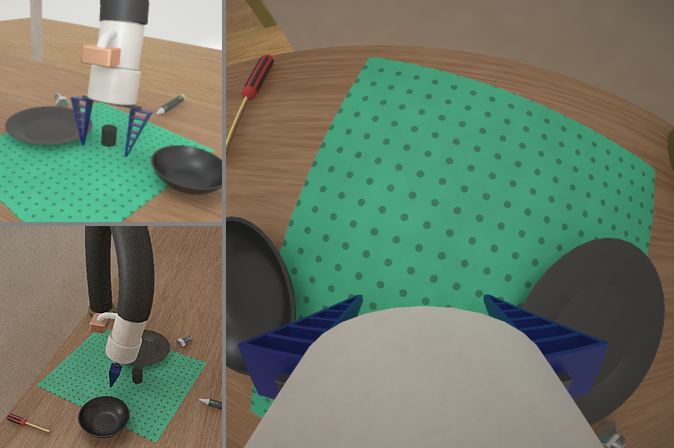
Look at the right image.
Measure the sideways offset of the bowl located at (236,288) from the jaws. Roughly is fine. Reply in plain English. Should be 154 mm left.
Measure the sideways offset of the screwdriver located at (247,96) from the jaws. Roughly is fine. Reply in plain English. Should be 169 mm left.
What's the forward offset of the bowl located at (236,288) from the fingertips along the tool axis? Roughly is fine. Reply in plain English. The bowl located at (236,288) is 17 mm ahead.
